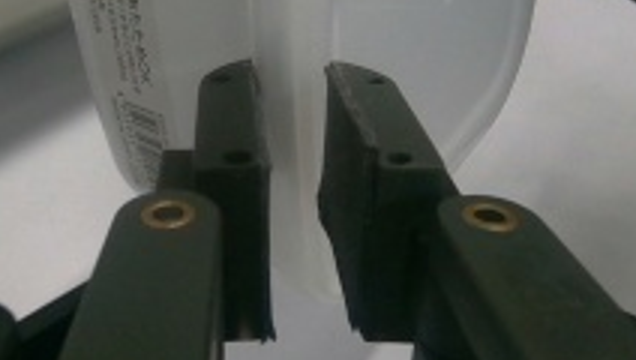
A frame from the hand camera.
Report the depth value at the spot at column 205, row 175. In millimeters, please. roughly 82 mm
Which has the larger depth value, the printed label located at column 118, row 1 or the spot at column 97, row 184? the spot at column 97, row 184
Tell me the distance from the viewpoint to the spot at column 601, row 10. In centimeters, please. roughly 50.1 cm
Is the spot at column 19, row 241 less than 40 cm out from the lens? yes
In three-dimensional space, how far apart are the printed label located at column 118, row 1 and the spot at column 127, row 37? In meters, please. roughly 0.009 m
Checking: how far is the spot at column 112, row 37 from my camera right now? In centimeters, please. roughly 15.8 cm
